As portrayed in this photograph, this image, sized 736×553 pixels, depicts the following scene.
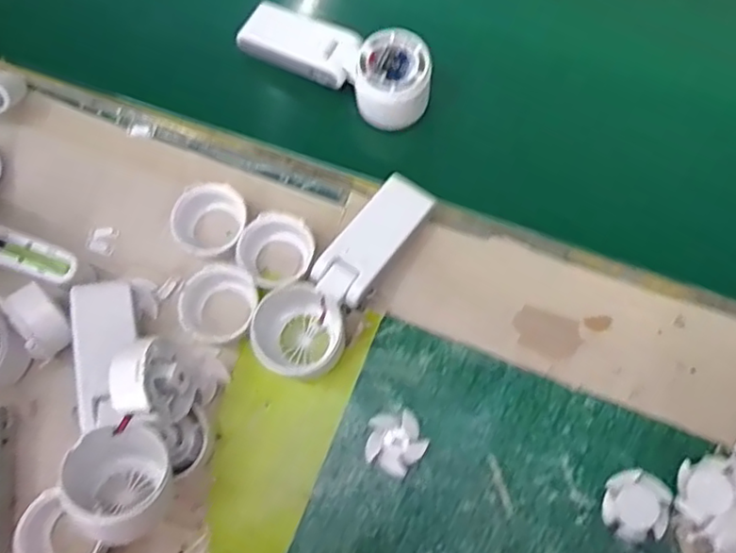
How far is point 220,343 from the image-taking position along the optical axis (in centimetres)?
45.3

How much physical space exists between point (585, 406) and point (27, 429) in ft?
1.259

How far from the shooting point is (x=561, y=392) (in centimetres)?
44.1

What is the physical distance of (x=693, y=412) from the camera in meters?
0.435

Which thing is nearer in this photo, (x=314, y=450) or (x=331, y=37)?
(x=314, y=450)

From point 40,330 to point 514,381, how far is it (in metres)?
0.319

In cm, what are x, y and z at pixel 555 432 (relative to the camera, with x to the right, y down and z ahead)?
(12.7, 10.5, 43.4)

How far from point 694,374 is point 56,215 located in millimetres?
480

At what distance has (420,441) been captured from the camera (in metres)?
0.426

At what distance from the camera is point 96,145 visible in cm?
50.2

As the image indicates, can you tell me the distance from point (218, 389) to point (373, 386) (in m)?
0.108

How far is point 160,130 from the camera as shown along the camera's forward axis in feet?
1.676

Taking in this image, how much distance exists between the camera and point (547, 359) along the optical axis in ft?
1.472

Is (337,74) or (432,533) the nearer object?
(432,533)

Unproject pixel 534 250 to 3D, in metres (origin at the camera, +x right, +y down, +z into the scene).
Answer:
(0.124, -0.019, 0.477)

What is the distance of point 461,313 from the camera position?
46.0cm

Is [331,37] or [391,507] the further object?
[331,37]

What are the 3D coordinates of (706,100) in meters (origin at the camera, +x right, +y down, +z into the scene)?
(0.283, -0.147, 0.536)

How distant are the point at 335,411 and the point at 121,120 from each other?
0.286 m

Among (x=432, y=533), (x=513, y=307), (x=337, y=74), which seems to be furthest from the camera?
(x=337, y=74)

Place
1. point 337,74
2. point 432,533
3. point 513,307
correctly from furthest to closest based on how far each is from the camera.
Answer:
1. point 337,74
2. point 513,307
3. point 432,533

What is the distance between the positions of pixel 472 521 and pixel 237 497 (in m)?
0.156

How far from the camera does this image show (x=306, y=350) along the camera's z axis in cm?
45.2
